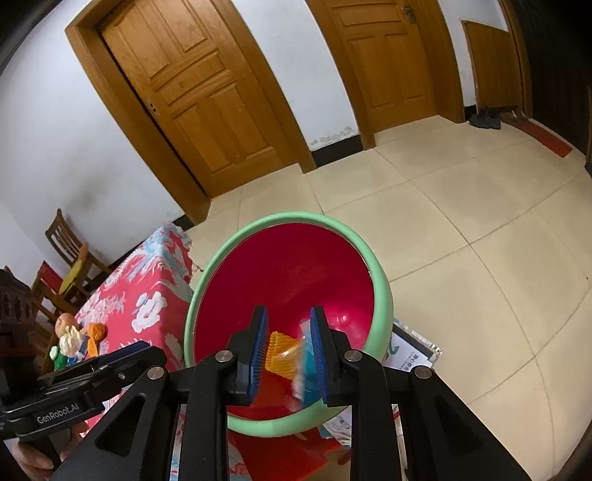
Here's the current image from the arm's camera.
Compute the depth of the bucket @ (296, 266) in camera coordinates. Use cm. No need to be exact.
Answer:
34 cm.
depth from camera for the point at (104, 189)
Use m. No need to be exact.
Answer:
1.25 m.
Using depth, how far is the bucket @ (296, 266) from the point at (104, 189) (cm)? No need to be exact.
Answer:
175 cm.
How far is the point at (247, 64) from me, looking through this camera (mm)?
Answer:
1054 mm.
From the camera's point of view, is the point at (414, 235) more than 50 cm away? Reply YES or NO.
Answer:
YES.
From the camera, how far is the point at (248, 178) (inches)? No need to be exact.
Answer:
66 in.
